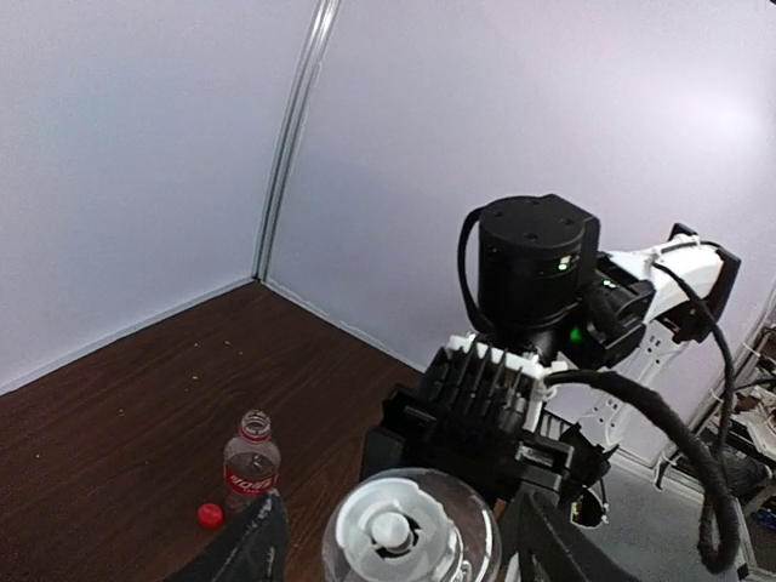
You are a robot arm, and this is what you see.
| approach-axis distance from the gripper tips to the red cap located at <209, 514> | 7.4 inches |
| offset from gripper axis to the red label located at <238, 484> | 6.7 inches left, 9.3 inches down |
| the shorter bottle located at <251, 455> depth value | 14.5 inches |
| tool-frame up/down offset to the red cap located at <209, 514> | 11.5 inches down |
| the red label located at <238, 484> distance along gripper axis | 7.8 inches |
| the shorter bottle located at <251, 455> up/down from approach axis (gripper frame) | 7.9 inches down |
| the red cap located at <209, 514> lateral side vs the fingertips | left |
